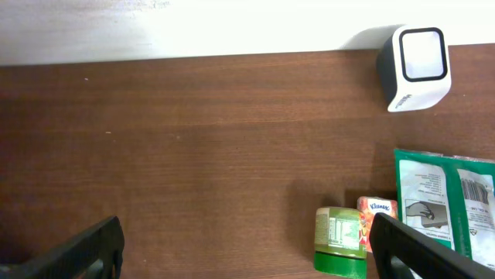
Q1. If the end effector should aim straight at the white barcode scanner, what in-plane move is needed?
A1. right 26.5 centimetres; up 0.4 centimetres

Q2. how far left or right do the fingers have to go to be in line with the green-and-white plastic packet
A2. right 27.8 centimetres

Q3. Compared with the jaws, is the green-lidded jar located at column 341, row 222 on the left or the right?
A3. right

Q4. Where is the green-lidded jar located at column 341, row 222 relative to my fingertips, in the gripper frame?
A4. right 12.2 centimetres; down 16.8 centimetres; forward 17.6 centimetres

